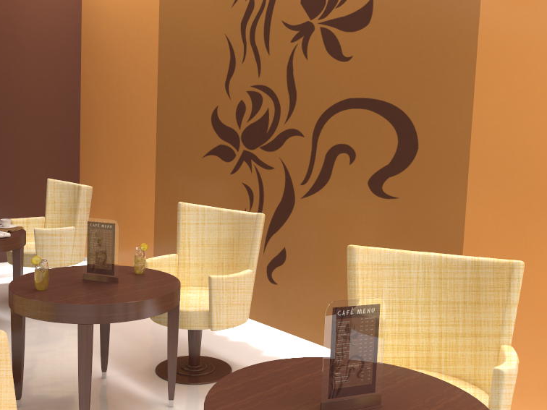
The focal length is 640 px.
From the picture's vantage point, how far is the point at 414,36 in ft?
12.0

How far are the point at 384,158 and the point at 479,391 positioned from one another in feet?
5.15

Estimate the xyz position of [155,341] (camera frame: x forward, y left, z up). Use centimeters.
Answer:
(452, 83, -97)

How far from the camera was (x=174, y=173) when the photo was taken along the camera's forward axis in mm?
5509

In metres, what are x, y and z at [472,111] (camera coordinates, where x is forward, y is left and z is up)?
(3.41, -1.05, 0.49)

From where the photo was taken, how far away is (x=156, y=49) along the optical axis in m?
5.63

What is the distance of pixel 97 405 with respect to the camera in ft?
11.3

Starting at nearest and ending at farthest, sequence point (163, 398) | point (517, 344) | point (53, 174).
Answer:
point (517, 344) < point (163, 398) < point (53, 174)

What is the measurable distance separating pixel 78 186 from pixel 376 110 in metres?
2.94

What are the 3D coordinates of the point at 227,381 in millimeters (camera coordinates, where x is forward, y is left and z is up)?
(2106, 151, -578)

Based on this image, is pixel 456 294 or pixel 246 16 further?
pixel 246 16

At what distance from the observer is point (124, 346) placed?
14.4 ft

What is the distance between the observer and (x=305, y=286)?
4.38m

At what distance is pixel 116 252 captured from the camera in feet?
11.0

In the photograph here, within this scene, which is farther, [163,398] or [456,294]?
[163,398]

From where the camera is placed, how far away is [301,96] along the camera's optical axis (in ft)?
14.2

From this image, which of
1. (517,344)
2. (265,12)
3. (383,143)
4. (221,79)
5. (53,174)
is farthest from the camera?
(53,174)

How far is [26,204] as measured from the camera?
6.49 m

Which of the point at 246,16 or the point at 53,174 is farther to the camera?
the point at 53,174

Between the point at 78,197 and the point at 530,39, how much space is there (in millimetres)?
3576

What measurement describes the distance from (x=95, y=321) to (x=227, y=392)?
1.15 metres

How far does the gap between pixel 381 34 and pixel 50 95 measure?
4.01 m

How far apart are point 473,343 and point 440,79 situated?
1.48 m
